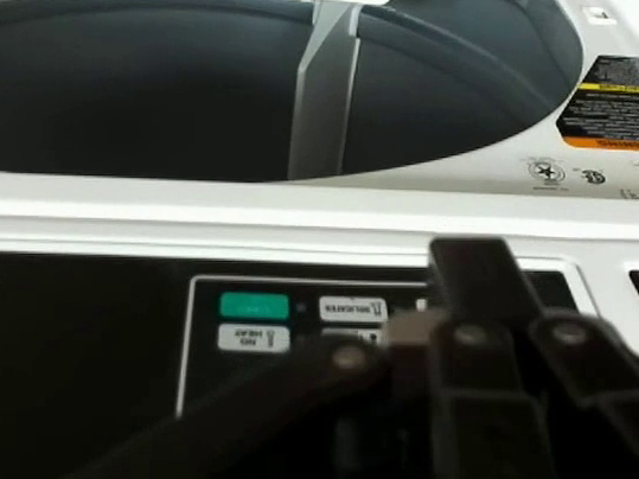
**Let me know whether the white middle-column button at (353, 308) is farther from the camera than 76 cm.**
no

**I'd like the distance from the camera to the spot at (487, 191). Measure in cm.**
40.4 cm

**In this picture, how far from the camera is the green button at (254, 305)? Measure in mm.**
303 mm

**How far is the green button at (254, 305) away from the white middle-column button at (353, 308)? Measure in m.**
0.035 m

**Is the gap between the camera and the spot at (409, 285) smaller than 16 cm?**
no

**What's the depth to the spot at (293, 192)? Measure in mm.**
354 mm

